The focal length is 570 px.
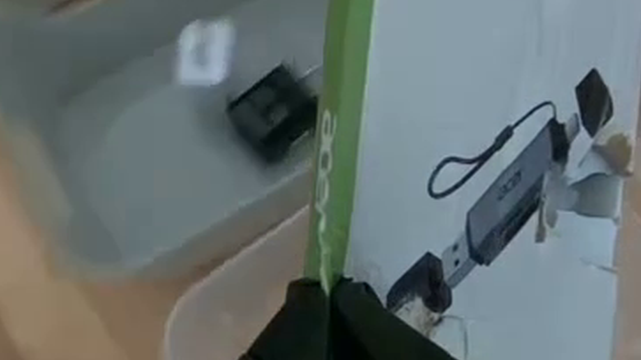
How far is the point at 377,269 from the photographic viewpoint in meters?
0.116

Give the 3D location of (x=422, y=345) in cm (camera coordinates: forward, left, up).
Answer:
(7.7, -1.4, -2.2)

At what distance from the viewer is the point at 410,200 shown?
12.2cm

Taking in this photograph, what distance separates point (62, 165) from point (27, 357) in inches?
4.03

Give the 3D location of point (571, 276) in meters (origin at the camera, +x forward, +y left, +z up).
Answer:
(0.149, -0.063, -0.025)

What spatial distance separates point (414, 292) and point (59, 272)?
0.739 ft

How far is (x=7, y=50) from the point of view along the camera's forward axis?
0.255 meters

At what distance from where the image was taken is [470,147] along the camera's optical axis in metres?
0.131

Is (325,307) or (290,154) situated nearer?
(325,307)

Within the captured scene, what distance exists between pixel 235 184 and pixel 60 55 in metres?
0.111

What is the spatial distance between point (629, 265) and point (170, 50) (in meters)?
0.271

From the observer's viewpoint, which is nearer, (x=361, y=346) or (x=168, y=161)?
(x=361, y=346)

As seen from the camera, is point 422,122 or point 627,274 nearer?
point 422,122

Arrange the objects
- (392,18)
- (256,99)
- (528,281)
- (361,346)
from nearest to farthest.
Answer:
(361,346), (392,18), (528,281), (256,99)

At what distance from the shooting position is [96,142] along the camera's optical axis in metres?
0.307

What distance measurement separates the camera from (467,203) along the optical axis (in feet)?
0.428

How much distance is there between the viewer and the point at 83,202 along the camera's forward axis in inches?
11.53

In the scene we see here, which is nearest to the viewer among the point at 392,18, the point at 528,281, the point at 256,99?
the point at 392,18

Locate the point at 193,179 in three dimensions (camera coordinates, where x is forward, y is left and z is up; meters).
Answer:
(0.302, 0.069, 0.000)

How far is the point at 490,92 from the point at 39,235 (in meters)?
0.248

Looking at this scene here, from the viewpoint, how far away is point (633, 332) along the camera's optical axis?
0.948ft

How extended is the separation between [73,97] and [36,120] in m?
0.031

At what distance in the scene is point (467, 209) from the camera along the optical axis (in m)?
0.130
